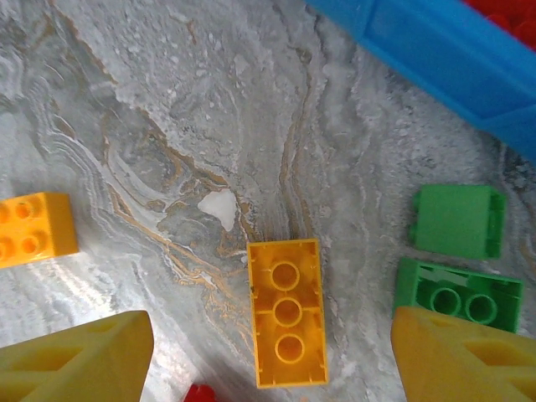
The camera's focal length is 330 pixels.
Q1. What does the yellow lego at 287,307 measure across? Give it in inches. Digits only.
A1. 1.2

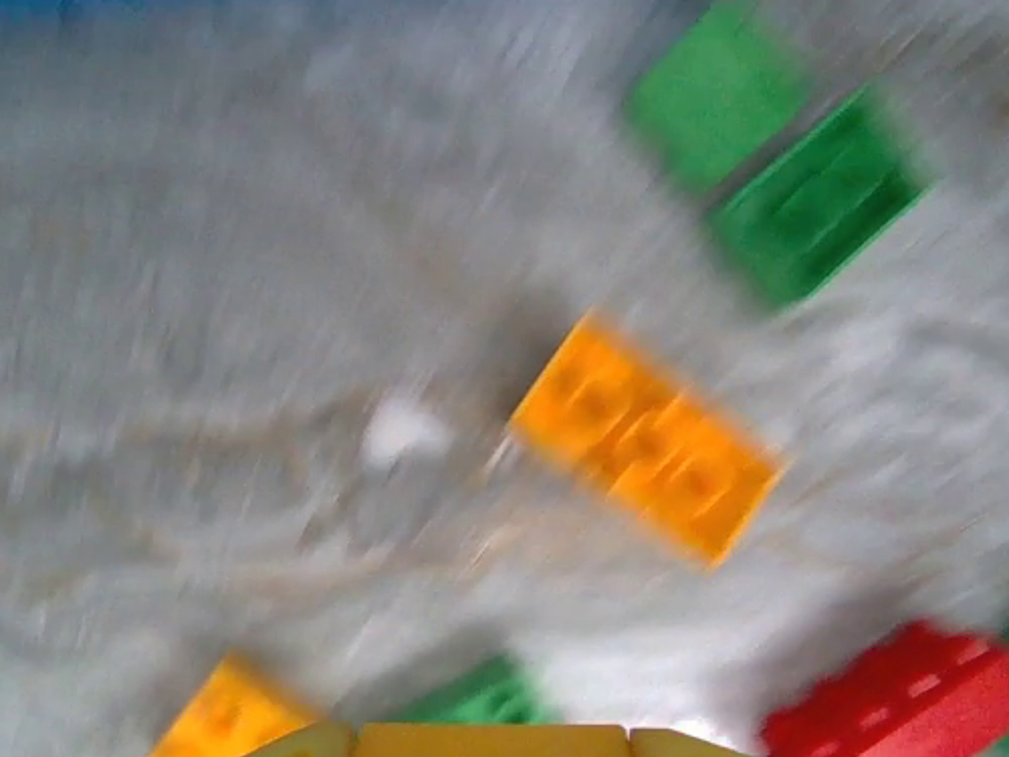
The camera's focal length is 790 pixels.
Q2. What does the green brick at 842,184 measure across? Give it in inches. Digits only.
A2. 1.2

